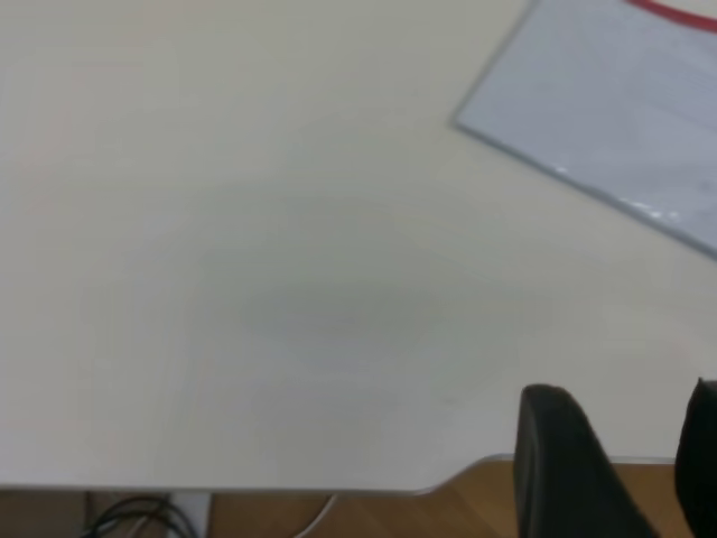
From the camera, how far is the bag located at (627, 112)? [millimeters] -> 594 mm
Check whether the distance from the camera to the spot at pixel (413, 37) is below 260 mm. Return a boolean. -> False
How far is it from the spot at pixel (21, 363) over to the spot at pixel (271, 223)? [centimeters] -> 19.6 cm
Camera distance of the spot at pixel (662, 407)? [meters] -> 0.483 m
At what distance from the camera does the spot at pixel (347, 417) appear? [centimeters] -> 46.2 cm
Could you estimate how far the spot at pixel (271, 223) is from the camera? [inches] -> 20.7 in
